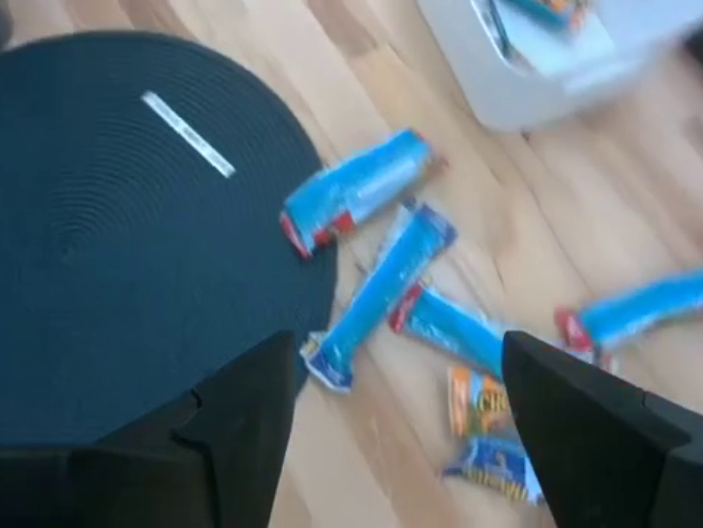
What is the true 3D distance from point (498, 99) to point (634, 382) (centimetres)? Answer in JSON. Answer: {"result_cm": 20.1}
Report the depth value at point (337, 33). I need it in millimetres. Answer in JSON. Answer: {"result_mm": 380}
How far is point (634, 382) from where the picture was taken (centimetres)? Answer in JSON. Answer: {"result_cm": 29.9}
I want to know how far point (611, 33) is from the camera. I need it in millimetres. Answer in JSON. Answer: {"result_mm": 357}
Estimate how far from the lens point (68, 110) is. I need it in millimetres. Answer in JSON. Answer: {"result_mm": 371}
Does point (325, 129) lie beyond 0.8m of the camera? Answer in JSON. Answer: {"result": false}
